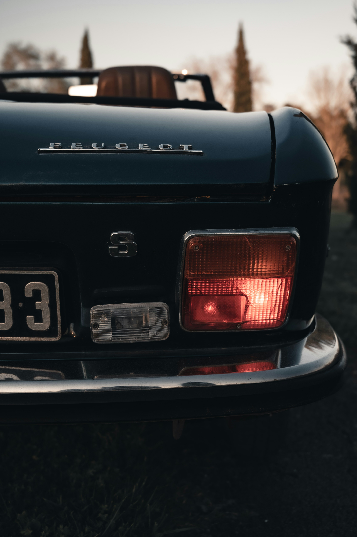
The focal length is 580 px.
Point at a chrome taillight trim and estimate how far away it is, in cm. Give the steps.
Pixel: (231, 233)
Edge pixels: (176, 287), (299, 240)
Span in pixels = sqrt((299 - 176)^2 + (287 - 240)^2) = 132 px
Actual span: about 21.3 cm
Depth = focal length * actual span / span in pixels = 580 * 21.3 / 132 = 93.6 cm
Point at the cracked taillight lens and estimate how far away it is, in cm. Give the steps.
Pixel: (238, 282)
Edge pixels: (183, 300), (295, 261)
Span in pixels = sqrt((295 - 183)^2 + (300 - 261)^2) = 119 px
Actual span: about 19.6 cm
Depth = focal length * actual span / span in pixels = 580 * 19.6 / 119 = 95.5 cm
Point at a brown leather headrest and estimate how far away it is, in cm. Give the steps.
Pixel: (136, 82)
Edge pixels: (97, 81), (174, 84)
Span in pixels = sqrt((174 - 97)^2 + (84 - 81)^2) = 77 px
Actual span: about 22.8 cm
Depth = focal length * actual span / span in pixels = 580 * 22.8 / 77 = 171.7 cm
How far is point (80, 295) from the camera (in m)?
0.963
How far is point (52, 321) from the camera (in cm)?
95.7
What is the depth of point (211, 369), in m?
0.929
